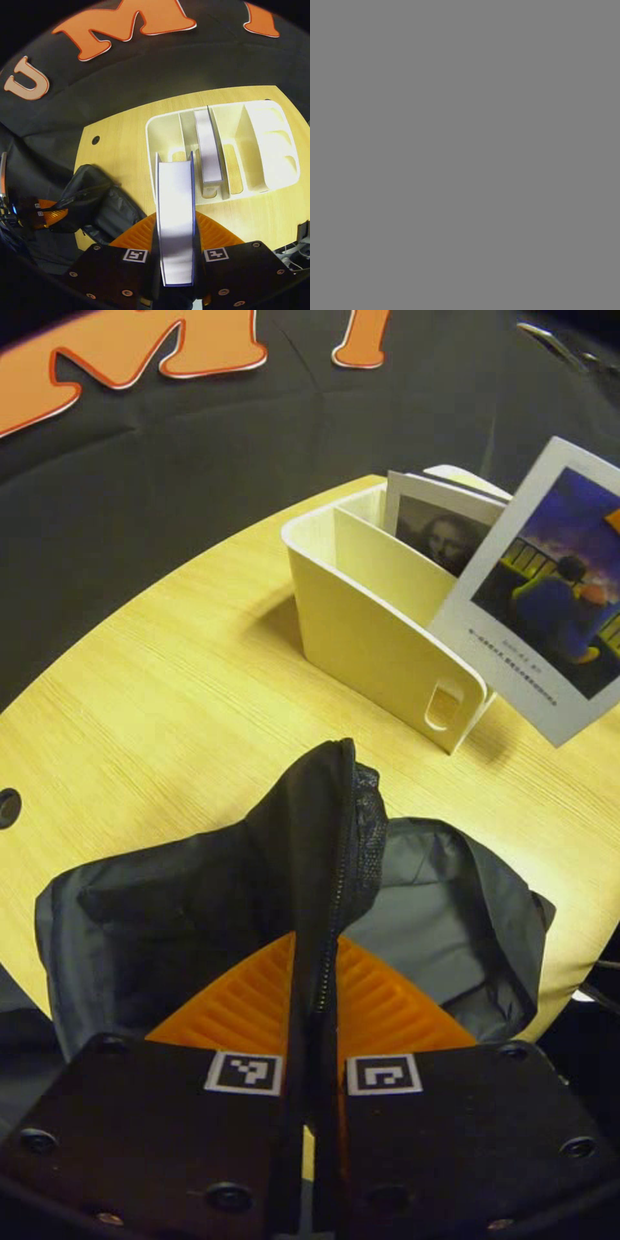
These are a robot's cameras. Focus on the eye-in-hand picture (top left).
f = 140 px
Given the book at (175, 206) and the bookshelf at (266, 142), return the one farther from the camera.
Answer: The bookshelf
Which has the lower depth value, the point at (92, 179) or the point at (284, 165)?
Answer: The point at (284, 165)
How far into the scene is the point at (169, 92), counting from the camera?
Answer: 53.4 cm
